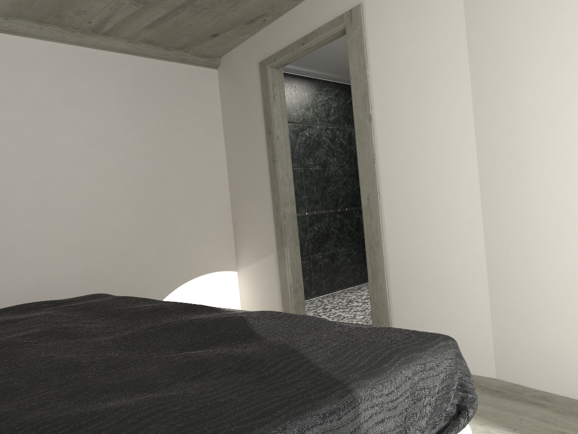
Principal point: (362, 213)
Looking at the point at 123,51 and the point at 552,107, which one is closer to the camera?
the point at 552,107

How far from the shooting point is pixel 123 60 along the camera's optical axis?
4518mm

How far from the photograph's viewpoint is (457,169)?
305 cm

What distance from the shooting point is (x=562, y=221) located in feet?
8.46

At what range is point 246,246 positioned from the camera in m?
5.11

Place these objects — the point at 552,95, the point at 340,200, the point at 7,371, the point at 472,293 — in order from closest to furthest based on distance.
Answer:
1. the point at 7,371
2. the point at 552,95
3. the point at 472,293
4. the point at 340,200

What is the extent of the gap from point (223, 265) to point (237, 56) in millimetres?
2141

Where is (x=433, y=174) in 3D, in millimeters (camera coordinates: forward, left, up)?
(3161, -451, 250)

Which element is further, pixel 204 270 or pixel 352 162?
pixel 352 162

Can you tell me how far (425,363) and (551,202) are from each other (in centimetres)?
176

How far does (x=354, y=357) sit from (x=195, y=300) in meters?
4.18

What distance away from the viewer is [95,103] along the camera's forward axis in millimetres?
4311

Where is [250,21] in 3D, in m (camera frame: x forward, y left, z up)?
(4.29, 0.97, 1.66)

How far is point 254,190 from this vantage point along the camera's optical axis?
192 inches

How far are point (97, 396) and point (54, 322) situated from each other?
1003 millimetres

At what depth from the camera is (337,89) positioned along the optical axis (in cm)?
672

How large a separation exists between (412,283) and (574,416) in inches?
49.7

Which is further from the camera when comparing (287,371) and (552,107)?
(552,107)

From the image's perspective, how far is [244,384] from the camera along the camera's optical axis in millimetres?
1013

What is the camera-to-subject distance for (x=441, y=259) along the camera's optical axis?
3.17 meters

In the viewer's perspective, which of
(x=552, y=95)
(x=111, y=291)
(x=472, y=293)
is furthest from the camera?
(x=111, y=291)

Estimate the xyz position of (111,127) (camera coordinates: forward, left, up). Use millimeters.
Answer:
(4402, 2244, 766)

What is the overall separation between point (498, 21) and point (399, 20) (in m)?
0.72
